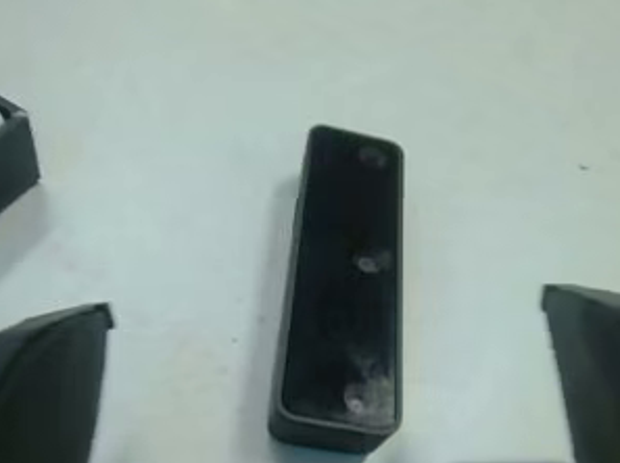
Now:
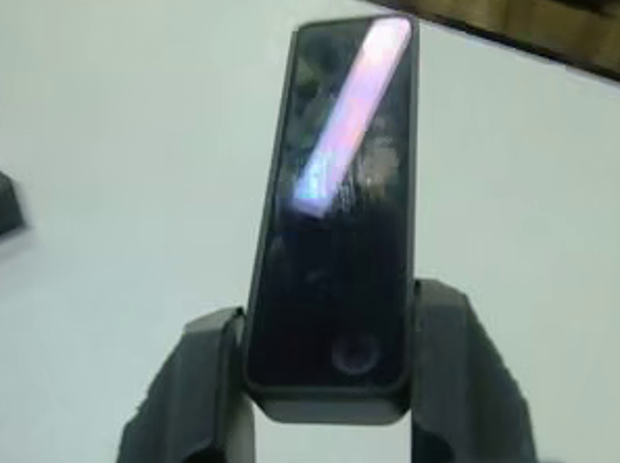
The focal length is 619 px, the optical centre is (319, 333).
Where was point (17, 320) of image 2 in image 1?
out of view
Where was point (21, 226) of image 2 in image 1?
out of view
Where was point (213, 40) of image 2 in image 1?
out of view
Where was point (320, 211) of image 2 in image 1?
out of view
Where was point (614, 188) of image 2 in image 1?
out of view
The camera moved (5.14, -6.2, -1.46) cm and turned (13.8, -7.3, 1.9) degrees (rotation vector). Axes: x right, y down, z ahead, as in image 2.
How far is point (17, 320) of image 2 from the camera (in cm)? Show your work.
Match in image 1: out of view, so can't triangulate
Depth by eye ≈ 25.3 cm
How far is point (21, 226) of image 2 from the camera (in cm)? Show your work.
Match in image 1: out of view, so can't triangulate
Depth by eye ≈ 29.1 cm
